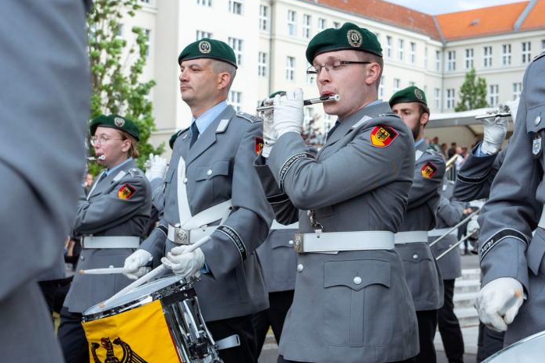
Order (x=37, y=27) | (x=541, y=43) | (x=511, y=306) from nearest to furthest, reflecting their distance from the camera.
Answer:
(x=37, y=27) < (x=511, y=306) < (x=541, y=43)

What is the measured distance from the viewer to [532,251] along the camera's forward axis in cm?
267

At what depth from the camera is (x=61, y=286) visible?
301 inches

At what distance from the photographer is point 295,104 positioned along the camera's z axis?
13.2 ft

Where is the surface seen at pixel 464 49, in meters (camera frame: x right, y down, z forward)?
(16.35, -11.25, 73.25)

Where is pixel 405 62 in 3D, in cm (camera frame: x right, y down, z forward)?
(1050, -946, 6837)

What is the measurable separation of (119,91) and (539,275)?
54.2 feet

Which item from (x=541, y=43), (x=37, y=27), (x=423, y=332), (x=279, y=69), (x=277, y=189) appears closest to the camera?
(x=37, y=27)

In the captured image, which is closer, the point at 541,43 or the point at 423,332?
the point at 423,332

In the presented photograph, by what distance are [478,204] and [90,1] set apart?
51.5 ft

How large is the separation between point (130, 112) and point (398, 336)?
52.8 ft

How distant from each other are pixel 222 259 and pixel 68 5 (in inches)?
118

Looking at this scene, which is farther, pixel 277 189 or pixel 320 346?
pixel 277 189

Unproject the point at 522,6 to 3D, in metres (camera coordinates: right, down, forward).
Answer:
(21.67, -15.15, 74.15)

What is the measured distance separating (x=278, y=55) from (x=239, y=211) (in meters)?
52.9

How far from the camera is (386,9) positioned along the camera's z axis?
7239cm

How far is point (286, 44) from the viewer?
188ft

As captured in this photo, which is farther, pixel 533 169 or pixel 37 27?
pixel 533 169

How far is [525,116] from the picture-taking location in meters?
2.89

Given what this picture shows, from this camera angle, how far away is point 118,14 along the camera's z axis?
58.6 feet

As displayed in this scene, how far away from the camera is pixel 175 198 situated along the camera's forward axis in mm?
4801

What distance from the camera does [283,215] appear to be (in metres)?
4.49

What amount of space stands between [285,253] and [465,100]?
51.7 m
